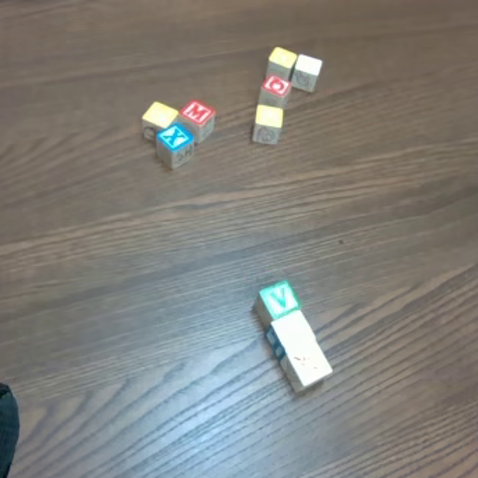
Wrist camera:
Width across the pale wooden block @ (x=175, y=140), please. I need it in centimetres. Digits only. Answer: 4.1
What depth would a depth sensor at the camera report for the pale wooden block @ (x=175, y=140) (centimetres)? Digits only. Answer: 47.2
